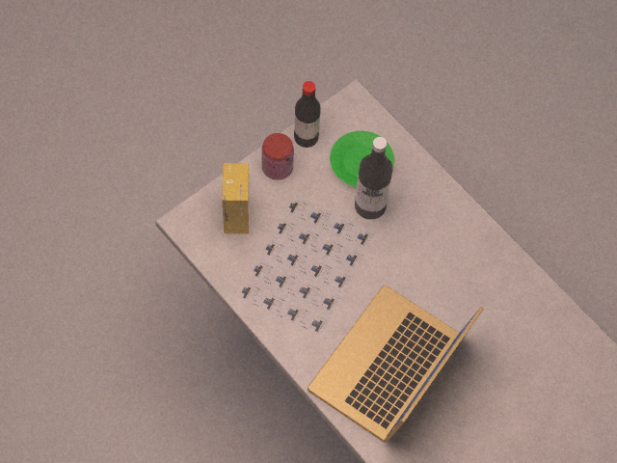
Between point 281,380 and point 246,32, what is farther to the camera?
point 246,32

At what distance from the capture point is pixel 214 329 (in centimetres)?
393.6

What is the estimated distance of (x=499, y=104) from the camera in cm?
428.6

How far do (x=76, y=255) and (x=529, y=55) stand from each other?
60.48 inches

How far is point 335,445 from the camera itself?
149.55 inches

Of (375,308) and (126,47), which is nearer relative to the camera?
(375,308)

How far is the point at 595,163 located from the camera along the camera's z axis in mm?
4205

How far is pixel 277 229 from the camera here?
3.276m

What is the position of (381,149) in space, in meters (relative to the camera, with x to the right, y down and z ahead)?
(0.159, -0.178, 3.039)

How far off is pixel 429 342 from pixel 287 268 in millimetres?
371

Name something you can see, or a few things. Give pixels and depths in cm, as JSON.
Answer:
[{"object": "bottle", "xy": [307, 117], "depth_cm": 324.7}]

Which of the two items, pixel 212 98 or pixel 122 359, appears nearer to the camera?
pixel 122 359

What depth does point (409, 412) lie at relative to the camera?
2.880 metres

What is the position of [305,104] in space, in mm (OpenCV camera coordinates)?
(-8, -293, 3223)

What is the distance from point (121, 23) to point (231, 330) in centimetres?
109.4

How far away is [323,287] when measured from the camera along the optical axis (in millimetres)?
3214

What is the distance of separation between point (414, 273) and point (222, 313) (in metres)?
0.882

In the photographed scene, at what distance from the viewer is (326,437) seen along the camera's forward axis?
3807mm
